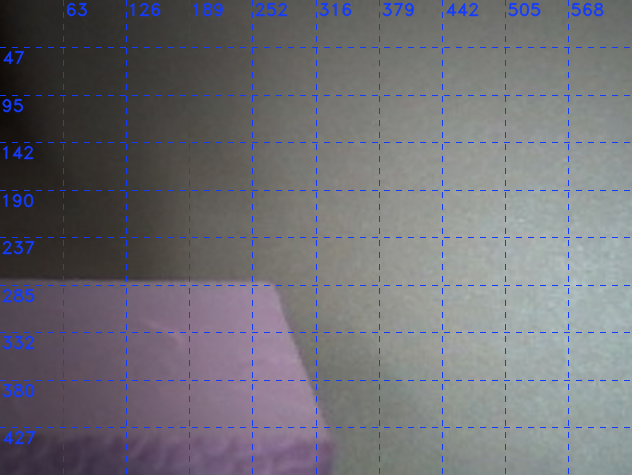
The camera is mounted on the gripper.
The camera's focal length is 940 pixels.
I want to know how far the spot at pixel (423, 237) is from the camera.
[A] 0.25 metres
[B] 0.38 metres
A
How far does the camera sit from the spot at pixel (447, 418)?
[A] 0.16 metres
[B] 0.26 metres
B
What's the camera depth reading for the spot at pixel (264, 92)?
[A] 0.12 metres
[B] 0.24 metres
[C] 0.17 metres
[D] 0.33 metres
B
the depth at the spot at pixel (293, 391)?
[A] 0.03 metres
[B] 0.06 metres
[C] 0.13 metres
C
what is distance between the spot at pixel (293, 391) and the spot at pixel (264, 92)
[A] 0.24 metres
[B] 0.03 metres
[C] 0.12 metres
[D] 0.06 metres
C
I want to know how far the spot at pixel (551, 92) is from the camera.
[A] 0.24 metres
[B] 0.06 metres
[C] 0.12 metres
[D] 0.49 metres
A
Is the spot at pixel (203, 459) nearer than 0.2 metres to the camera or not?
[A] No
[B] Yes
B
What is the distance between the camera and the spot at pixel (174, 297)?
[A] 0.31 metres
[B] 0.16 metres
B
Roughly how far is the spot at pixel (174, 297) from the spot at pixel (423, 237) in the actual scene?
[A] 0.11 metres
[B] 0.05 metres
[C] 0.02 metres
A
